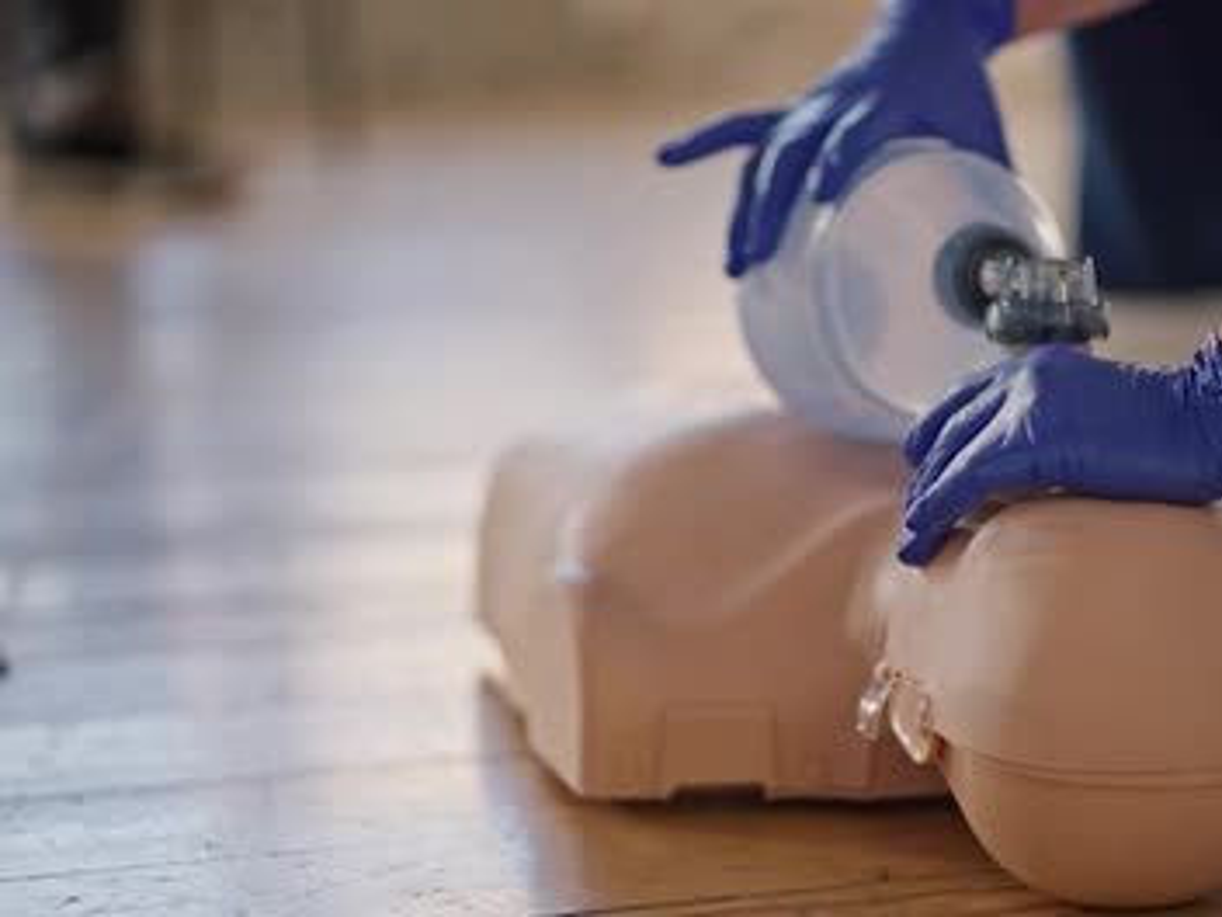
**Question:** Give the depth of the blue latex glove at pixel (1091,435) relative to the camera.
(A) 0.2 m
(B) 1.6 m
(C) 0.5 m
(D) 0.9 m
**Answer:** B

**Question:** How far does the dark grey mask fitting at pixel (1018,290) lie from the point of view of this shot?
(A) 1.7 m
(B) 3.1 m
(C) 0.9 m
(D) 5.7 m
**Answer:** A

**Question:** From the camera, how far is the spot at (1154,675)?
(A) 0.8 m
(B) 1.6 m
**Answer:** B

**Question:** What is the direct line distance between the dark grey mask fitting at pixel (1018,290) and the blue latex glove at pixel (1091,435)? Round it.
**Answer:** 0.1 m

